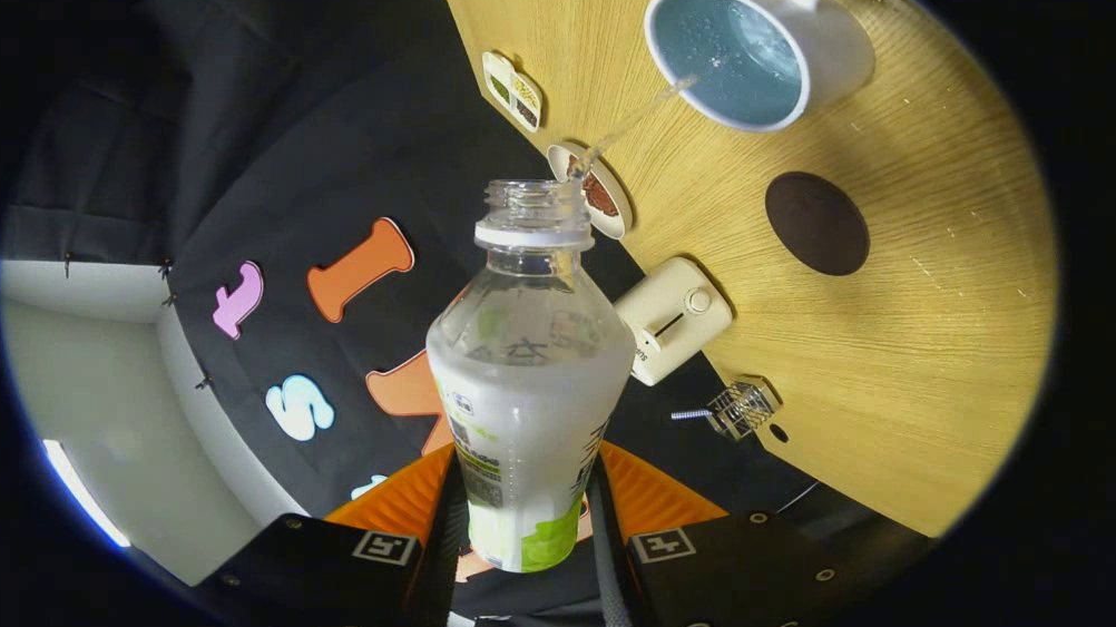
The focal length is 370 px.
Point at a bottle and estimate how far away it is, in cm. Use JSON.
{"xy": [530, 343], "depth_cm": 8.7}
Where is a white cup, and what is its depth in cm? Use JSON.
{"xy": [763, 96], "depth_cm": 11.8}
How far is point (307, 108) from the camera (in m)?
0.835
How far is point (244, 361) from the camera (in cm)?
83.7
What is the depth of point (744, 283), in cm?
36.9
